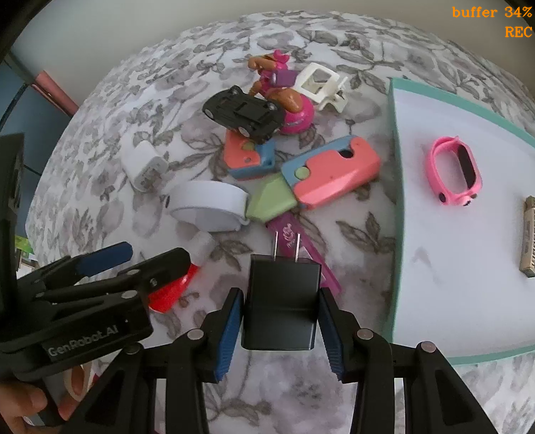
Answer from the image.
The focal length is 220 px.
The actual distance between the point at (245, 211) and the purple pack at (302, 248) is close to 4.7cm.
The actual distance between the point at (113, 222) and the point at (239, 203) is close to 17.5cm.
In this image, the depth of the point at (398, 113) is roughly 16.7cm.
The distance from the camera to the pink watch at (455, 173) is 13.5cm.
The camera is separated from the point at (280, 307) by 10.3cm.
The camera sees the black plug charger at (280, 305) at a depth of 10.3cm.
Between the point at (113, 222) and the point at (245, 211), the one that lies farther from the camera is the point at (113, 222).
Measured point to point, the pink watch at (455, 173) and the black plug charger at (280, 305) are 18.0cm apart.
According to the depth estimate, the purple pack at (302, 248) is 14.5cm from the camera.
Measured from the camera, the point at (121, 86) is 37.5cm away.
